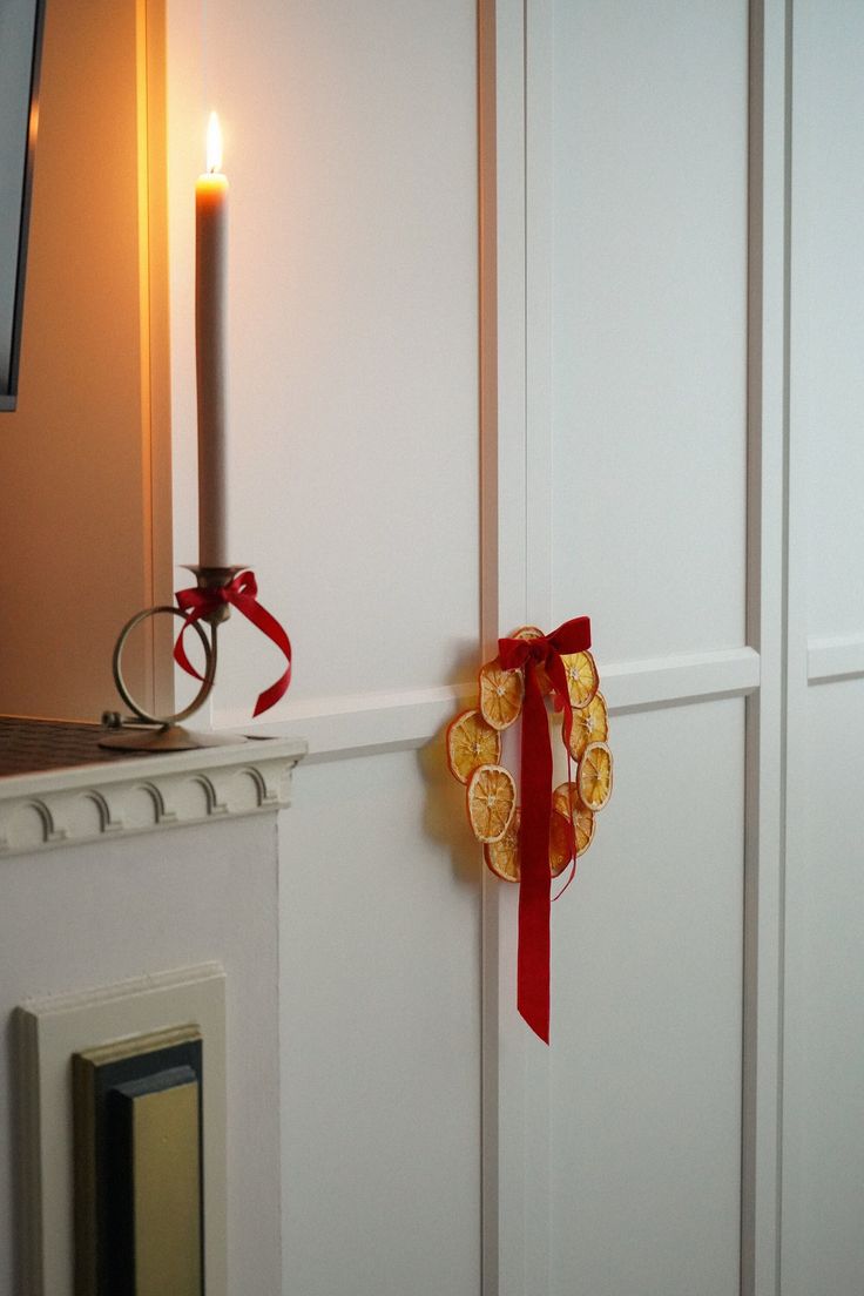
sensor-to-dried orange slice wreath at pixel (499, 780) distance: 1.66 m
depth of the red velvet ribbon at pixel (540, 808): 1.68 m
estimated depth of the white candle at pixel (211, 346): 1.27 m
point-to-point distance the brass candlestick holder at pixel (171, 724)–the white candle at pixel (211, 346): 0.22 m
